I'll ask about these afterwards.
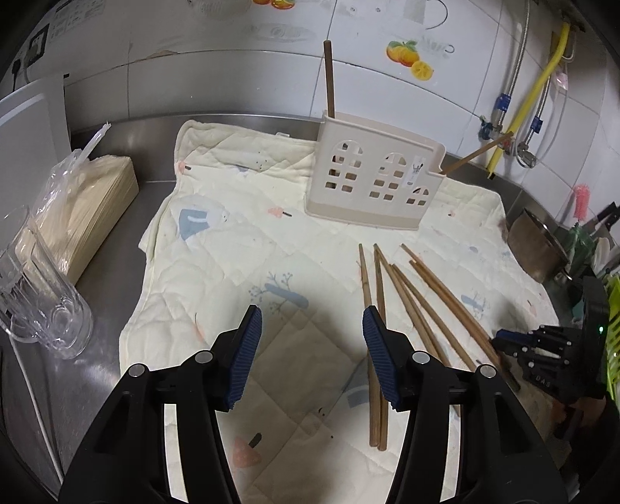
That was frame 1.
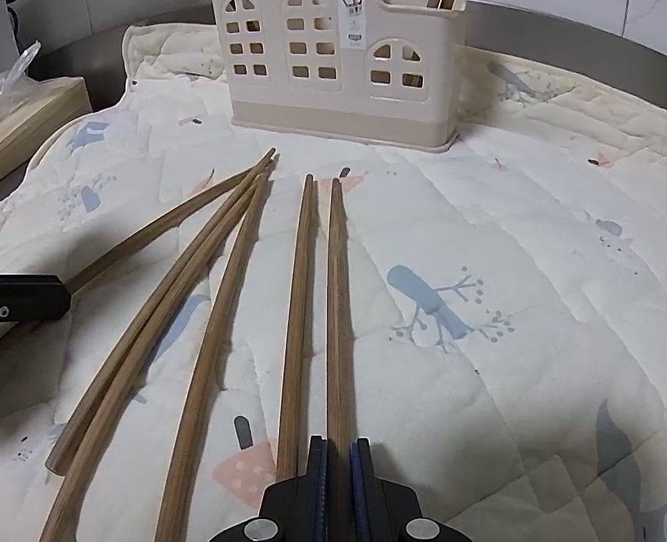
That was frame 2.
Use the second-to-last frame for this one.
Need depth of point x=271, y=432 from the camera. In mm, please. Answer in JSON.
{"estimate_mm": 140}

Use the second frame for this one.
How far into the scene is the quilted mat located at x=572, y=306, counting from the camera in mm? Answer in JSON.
{"estimate_mm": 171}

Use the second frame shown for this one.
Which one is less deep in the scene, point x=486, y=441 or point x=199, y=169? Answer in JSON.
{"estimate": "point x=486, y=441"}

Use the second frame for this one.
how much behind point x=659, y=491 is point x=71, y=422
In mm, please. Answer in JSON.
{"estimate_mm": 29}

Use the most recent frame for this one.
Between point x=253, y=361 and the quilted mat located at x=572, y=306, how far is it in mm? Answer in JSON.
{"estimate_mm": 144}

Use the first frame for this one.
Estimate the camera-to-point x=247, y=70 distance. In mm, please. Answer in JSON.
{"estimate_mm": 284}

